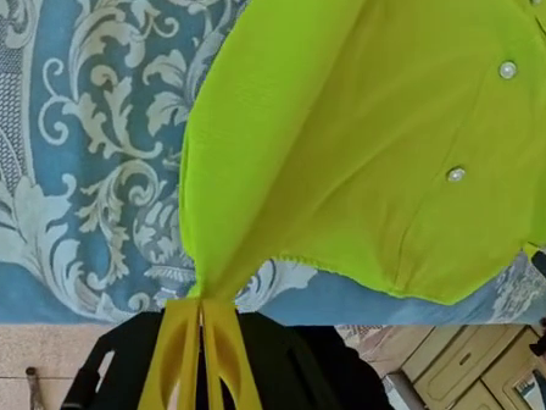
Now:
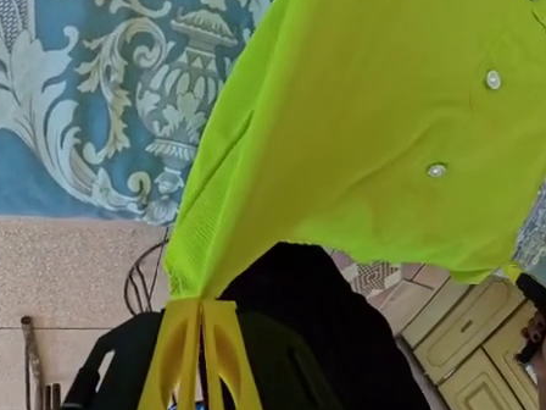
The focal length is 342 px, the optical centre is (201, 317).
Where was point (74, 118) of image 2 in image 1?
[78, 255]
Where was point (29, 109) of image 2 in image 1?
[35, 246]
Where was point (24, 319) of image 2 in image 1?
[29, 369]
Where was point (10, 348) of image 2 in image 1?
[15, 396]
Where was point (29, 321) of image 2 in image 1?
[34, 372]
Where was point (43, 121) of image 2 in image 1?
[48, 256]
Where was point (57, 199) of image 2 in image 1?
[65, 316]
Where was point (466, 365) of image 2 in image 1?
[465, 397]
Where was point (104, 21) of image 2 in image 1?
[99, 167]
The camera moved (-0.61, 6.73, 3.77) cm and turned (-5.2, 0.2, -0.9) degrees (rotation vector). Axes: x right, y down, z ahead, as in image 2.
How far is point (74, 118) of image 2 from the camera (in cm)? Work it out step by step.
Match in image 1: (78, 255)
Lens distortion: too large to triangulate
Estimated depth ≈ 20.9 cm
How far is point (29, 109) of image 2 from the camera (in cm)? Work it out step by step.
Match in image 1: (35, 246)
Lens distortion: too large to triangulate
Estimated depth ≈ 19.4 cm
